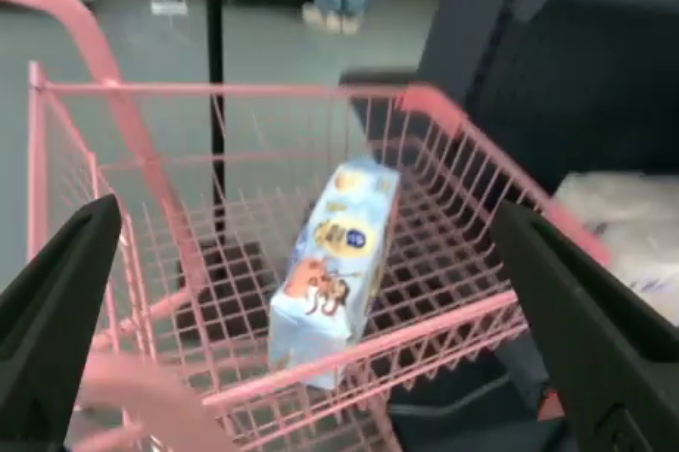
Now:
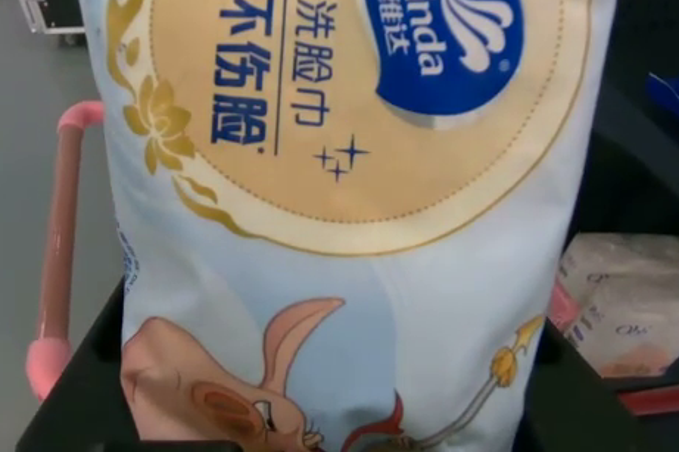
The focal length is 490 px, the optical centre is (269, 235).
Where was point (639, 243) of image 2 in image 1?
[644, 185]
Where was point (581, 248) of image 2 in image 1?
[578, 191]
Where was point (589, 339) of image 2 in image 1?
hidden
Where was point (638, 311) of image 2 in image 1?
[660, 260]
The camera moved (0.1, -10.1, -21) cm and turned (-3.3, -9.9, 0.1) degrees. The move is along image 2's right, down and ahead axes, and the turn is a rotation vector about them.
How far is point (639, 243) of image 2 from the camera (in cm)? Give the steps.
In image 1: (644, 185)
Lens distortion: small
Corrected for the turn = (644, 185) rotated by (3.3, 9.9, -0.1) degrees = (805, 144)
Parallax in x = 805 − 639 = 166 px
Pixels from centre = 805 − 269 = 536 px
Depth = (focal length × move right − pixels from centre × move ahead) ÷ parallax = (490 × 0.1 − 536 × (-21)) ÷ 166 = (49 − (-11256)) ÷ 166 = 11305 ÷ 166 = 68.1 cm
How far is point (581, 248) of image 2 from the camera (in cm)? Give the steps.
In image 1: (578, 191)
Lens distortion: small
Corrected for the turn = (578, 191) rotated by (3.3, 9.9, -0.1) degrees = (715, 153)
Parallax in x = 715 − 581 = 134 px
Pixels from centre = 715 − 269 = 446 px
Depth = (focal length × move right − pixels from centre × move ahead) ÷ parallax = (490 × 0.1 − 446 × (-21)) ÷ 134 = (49 − (-9366)) ÷ 134 = 9415 ÷ 134 = 70.3 cm
